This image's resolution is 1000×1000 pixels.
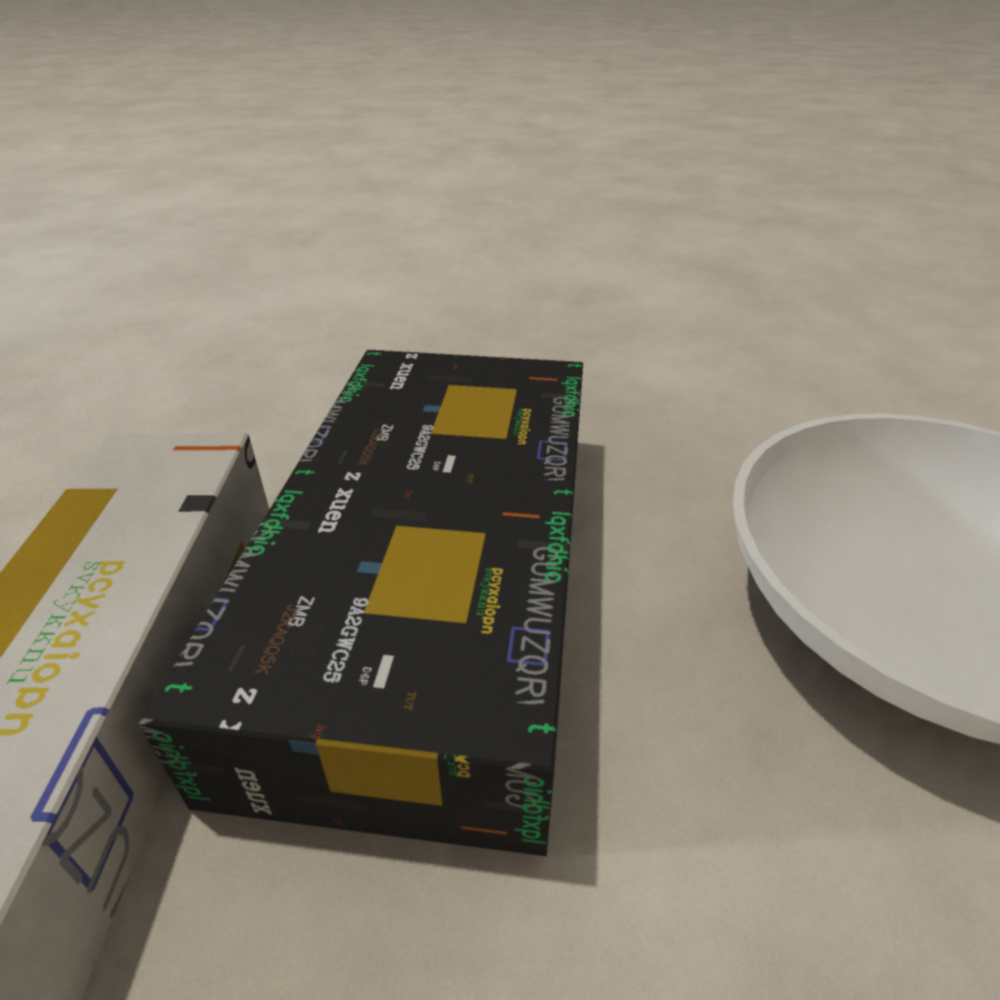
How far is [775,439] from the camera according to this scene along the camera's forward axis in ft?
0.766

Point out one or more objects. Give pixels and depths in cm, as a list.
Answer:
- box [395,616]: 16.6 cm

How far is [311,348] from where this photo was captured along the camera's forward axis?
14.18 inches

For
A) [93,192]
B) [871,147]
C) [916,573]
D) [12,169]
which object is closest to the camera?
[916,573]

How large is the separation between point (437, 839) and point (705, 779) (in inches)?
2.70

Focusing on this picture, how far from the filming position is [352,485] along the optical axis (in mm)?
206

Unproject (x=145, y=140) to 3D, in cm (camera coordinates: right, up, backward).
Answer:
(-38.6, 39.1, -74.7)

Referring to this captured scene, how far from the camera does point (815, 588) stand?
22.0 centimetres

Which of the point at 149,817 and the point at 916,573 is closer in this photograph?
the point at 149,817

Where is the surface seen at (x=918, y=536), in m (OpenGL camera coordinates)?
(0.146, -0.013, -0.239)

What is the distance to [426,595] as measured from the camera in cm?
17.1

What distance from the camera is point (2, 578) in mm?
177

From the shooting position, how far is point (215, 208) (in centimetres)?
55.3

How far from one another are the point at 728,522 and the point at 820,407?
0.102 metres

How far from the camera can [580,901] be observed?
0.152m

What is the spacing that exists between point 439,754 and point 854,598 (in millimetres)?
148

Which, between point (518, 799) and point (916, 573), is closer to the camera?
point (518, 799)

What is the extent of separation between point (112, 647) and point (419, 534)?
0.256 ft
